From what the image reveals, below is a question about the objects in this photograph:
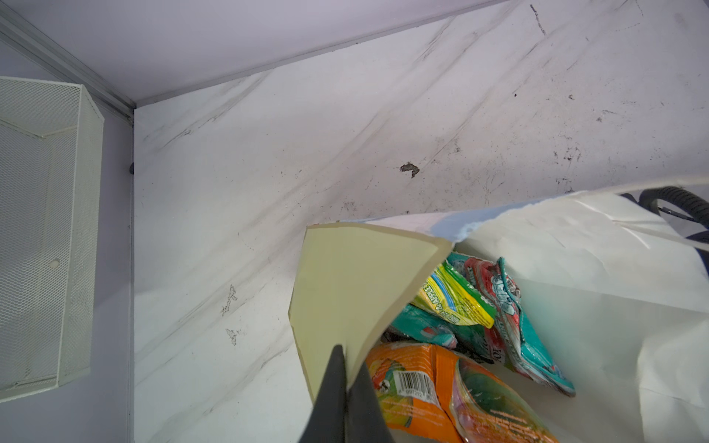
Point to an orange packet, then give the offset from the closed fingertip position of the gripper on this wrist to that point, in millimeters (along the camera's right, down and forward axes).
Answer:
(414,391), offset (43, 52, 64)

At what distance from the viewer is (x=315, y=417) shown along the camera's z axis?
6.3 centimetres

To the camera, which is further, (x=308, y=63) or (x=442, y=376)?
(x=308, y=63)

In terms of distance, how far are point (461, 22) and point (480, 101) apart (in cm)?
16.9

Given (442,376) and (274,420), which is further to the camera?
(274,420)

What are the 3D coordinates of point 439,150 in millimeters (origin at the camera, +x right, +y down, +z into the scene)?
(161, -112, 439)

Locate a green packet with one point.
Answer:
[456,303]

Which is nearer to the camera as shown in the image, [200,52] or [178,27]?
[178,27]

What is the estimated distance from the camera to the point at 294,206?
0.45 meters

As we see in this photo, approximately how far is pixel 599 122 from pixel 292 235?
0.55 metres

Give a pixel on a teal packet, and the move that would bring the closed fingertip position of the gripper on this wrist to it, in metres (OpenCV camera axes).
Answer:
[529, 345], offset (0.144, 0.043, 0.103)

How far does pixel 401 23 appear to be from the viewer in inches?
20.15

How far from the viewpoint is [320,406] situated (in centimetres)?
6.6

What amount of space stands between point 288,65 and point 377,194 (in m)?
0.32

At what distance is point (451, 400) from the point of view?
0.17m

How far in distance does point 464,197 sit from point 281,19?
0.45 m

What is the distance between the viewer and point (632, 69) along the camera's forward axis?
1.420ft

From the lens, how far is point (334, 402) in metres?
0.07

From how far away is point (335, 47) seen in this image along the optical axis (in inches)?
20.19

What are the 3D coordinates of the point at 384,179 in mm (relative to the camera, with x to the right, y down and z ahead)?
(65, -63, 439)
